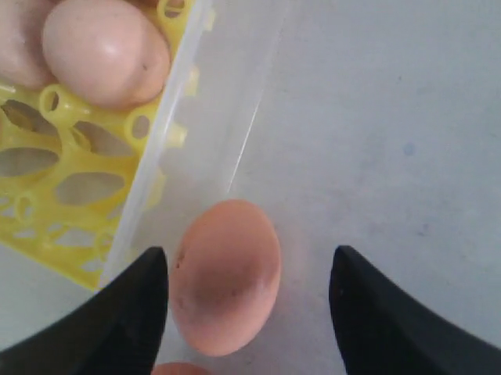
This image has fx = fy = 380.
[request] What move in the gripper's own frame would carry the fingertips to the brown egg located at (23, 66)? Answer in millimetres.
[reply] left: 91, up: 56, forward: 63
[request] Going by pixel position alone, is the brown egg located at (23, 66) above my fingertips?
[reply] yes
